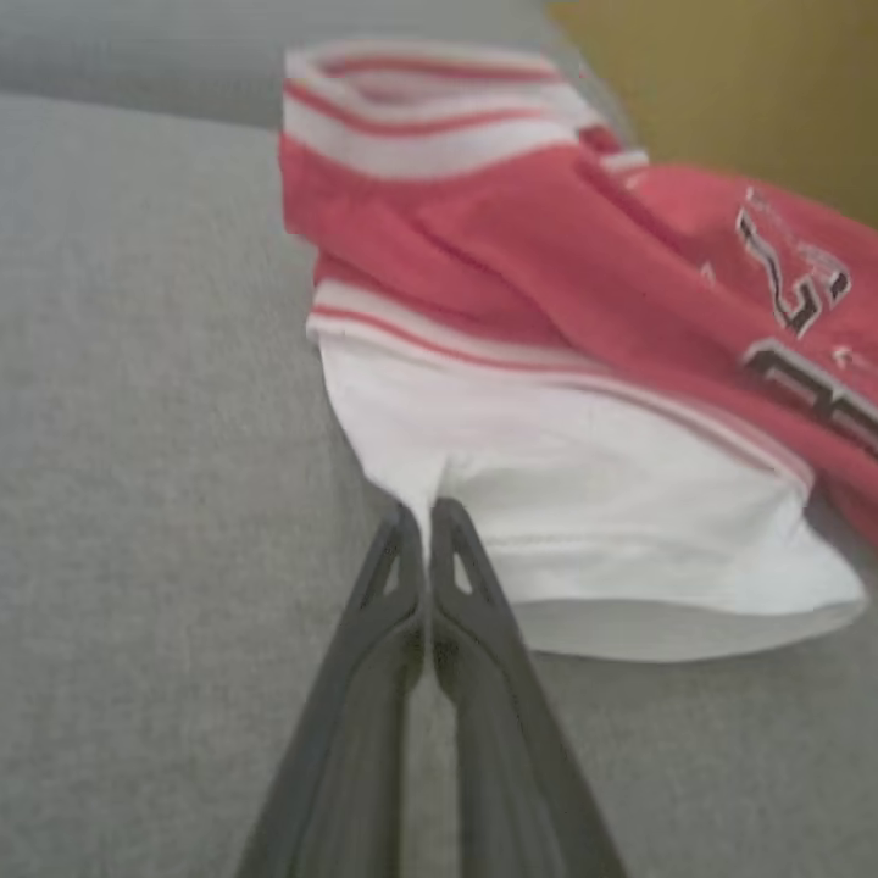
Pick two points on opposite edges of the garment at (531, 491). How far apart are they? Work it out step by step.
Real size ≈ 13.6 cm
Endpoints: (335, 412), (850, 620)
Apparent size = √((850 − 335)² + (620 − 412)²) = 555 px
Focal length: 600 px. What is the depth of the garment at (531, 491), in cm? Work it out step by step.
Distance from the camera = focal length × real size / apparent size = 600 × 13.6 / 555 = 14.7 cm
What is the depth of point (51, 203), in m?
0.18
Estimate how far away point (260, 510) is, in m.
0.14
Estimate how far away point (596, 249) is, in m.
0.16
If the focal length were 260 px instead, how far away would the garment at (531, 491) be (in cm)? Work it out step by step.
Distance from the camera = focal length × real size / apparent size = 260 × 13.6 / 555 = 6.4 cm
